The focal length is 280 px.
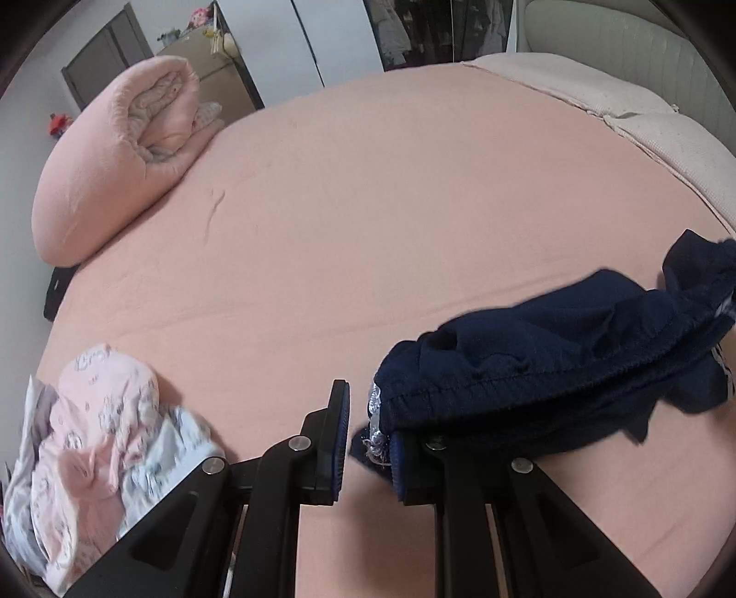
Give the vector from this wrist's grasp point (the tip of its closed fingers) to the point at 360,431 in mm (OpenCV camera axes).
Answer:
(-2, 34, 31)

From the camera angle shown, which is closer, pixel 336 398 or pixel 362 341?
pixel 336 398

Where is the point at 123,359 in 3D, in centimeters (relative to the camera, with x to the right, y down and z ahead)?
(-24.5, 4.4, 20.9)

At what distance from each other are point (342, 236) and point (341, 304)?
0.273 ft

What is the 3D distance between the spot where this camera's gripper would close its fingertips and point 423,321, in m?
0.088

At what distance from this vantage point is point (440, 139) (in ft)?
1.155

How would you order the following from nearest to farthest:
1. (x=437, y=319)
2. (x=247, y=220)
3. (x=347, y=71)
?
(x=437, y=319), (x=247, y=220), (x=347, y=71)

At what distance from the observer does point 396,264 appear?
236 millimetres

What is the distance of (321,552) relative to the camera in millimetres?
128

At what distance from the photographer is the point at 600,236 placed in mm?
199

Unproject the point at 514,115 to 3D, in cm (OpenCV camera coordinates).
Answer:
(27.6, -37.0, 37.4)

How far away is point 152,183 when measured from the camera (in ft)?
1.699

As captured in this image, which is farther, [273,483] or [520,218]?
[520,218]

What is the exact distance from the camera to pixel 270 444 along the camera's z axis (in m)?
0.176

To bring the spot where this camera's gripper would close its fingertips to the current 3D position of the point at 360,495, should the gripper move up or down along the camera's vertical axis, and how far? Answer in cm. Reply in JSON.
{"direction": "down", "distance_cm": 7.1}

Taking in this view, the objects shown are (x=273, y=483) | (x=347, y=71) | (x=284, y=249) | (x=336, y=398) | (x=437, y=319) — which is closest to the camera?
(x=273, y=483)

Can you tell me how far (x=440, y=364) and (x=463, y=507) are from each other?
6.0 cm

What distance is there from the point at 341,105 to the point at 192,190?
411mm

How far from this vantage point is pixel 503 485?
62mm

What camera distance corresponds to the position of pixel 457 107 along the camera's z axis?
428 millimetres

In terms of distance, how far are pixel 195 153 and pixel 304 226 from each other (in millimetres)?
741

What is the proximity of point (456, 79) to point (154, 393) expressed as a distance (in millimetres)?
951

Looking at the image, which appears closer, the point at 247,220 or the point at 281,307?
the point at 281,307

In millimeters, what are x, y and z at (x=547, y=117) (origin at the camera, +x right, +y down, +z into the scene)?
(353, -383, 361)

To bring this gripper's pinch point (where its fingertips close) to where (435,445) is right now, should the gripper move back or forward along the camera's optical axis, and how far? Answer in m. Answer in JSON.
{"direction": "back", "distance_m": 0.053}

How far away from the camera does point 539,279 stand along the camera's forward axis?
0.639 feet

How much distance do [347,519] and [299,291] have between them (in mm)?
185
